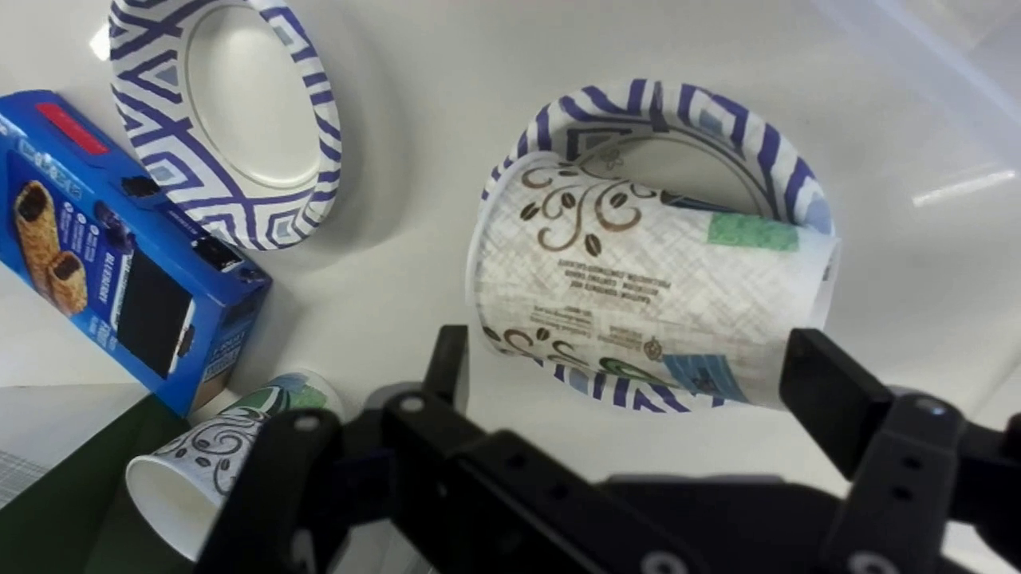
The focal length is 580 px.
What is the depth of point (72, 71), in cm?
37.8
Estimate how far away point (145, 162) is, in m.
0.336
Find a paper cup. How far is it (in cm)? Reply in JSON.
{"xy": [638, 280], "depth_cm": 18.5}
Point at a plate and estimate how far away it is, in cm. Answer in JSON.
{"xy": [785, 172], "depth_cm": 20.5}
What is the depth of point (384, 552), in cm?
42.2
